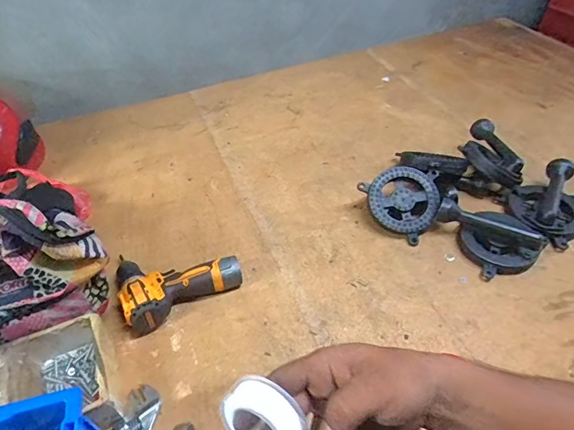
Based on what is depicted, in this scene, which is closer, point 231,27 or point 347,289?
point 347,289

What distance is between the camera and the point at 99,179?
92.9cm

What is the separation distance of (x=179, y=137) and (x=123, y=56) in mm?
301

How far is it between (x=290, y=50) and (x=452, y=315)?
1.062m

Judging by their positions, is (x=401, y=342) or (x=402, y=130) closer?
(x=401, y=342)

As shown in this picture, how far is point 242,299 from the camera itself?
2.304 ft

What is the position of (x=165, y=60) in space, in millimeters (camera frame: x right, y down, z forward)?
(-365, -464, 1165)

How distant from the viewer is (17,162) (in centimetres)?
86.4

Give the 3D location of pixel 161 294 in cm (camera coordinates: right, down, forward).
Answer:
(-21.0, 13.3, 65.0)

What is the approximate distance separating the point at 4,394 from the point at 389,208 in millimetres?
693

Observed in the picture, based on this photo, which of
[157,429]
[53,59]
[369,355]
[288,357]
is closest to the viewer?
[369,355]

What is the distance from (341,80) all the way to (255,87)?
263 mm

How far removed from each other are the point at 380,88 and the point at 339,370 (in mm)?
1093

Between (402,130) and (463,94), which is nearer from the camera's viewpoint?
(402,130)

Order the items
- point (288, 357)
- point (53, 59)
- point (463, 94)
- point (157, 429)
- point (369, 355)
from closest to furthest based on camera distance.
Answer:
point (369, 355) → point (157, 429) → point (288, 357) → point (53, 59) → point (463, 94)

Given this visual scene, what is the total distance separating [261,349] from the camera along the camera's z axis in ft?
2.097

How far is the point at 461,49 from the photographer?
1383mm

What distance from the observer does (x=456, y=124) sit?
1.086m

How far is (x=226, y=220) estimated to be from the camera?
0.837 metres

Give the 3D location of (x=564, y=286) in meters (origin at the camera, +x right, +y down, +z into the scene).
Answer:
(0.476, 0.123, 0.729)

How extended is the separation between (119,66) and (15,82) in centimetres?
26.5

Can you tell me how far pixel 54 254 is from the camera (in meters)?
0.516

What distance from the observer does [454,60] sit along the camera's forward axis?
132.8 cm
